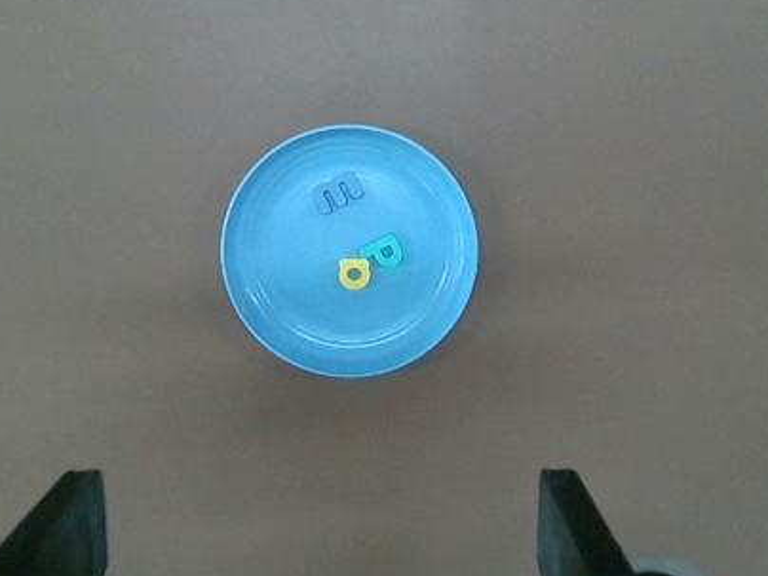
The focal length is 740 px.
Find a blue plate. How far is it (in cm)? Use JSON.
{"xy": [350, 238], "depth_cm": 58.4}
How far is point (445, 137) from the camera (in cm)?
58.0
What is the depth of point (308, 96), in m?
0.575
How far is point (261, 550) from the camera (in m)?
0.621
